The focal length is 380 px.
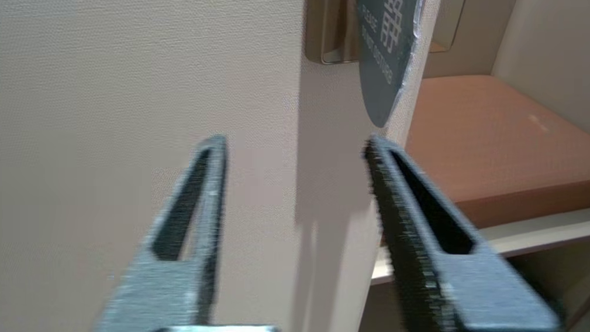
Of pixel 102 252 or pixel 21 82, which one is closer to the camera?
pixel 21 82

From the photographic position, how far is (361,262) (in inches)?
16.98

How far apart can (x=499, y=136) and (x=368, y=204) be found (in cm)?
57.1

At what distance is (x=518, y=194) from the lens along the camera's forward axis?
0.704 metres

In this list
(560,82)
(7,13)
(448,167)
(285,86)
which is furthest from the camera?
(560,82)

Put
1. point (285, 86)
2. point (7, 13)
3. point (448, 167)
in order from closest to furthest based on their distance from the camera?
point (7, 13), point (285, 86), point (448, 167)

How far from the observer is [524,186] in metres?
0.707

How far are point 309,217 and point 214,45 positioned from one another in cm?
18.6

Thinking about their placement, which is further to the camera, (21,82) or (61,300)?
(61,300)

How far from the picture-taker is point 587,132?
868mm

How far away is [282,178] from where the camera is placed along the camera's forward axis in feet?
1.077

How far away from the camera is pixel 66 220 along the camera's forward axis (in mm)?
284

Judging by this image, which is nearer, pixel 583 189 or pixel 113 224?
pixel 113 224

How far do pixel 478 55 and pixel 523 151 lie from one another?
1.272 ft

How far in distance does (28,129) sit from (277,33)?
6.93 inches

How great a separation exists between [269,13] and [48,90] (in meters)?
0.149

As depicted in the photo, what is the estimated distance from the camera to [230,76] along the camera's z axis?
0.859 ft

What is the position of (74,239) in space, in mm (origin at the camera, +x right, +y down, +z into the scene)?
(-179, 60, 297)

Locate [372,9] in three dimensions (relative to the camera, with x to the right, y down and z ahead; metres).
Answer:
(0.041, -0.085, 0.210)

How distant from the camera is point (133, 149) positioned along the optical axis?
0.269 meters

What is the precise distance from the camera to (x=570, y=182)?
2.414 ft

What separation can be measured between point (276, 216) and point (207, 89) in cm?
14.0

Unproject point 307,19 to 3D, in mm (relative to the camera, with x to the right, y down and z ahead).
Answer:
(7, -96, 250)
